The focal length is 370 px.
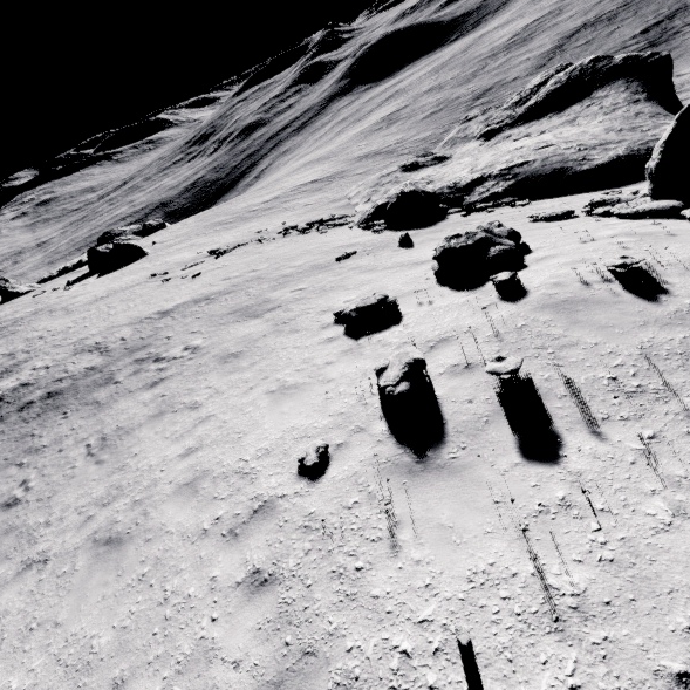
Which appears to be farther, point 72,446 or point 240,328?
point 240,328

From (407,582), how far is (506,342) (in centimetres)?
410

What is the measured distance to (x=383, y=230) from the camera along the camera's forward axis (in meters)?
21.7

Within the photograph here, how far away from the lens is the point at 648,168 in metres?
10.5

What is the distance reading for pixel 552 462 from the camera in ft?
14.2

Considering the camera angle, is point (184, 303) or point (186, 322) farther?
point (184, 303)

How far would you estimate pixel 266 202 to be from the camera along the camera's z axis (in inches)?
1919

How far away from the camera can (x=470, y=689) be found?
279 centimetres

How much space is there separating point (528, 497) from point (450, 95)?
243ft

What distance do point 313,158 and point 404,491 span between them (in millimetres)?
78218

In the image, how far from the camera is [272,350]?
35.8 ft

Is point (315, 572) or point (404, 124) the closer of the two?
point (315, 572)

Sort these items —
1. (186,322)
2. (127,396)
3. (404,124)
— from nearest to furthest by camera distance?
(127,396)
(186,322)
(404,124)

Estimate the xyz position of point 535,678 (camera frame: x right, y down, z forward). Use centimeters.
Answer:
(136, 237, 271)

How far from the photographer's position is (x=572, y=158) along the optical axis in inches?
801

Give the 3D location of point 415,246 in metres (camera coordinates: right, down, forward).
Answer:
(2.83, -3.99, 14.91)

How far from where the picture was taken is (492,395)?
5487mm

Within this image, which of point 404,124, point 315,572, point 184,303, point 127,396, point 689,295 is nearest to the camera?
point 315,572

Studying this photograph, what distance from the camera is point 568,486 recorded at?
13.0 feet

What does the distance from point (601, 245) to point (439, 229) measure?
31.7ft

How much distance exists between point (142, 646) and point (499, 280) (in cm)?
810

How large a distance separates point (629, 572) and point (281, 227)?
33.6m

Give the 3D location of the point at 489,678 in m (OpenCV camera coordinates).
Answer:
(1.06, 2.45, 2.81)
